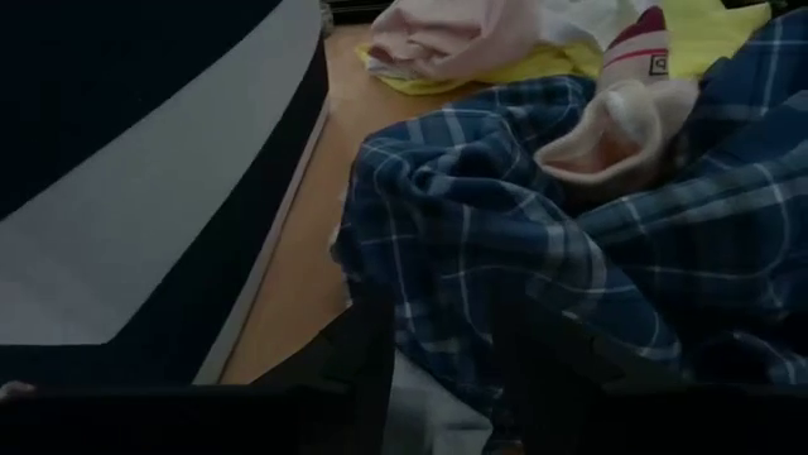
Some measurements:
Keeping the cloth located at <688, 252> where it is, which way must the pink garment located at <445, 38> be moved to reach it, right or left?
right
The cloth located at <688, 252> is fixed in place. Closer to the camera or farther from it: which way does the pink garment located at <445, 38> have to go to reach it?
closer
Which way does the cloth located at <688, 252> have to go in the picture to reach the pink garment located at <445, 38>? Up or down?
up
